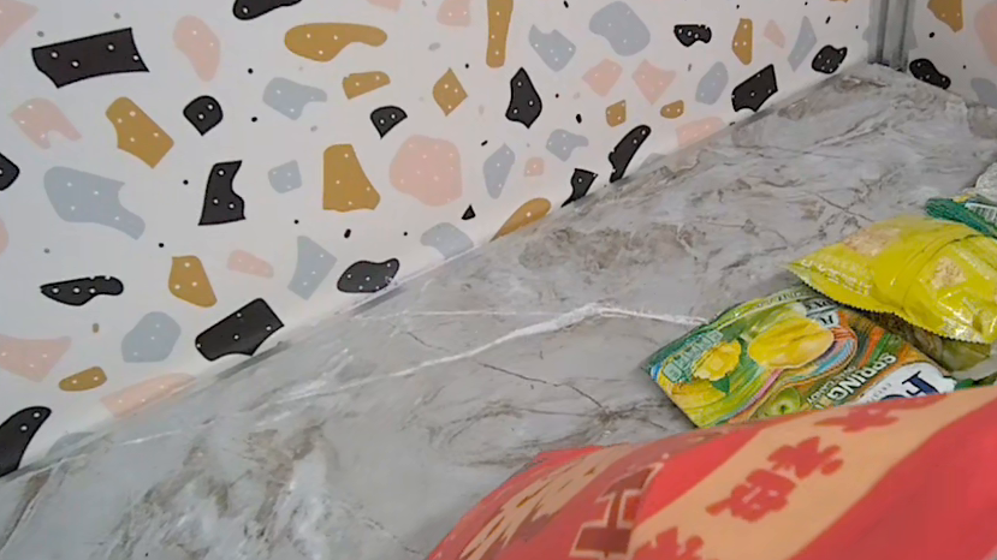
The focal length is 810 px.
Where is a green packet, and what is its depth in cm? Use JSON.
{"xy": [791, 351], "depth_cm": 46.8}
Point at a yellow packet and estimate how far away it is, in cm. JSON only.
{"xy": [927, 270], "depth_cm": 47.4}
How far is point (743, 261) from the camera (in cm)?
58.0
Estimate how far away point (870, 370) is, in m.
0.45
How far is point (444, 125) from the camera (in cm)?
60.0
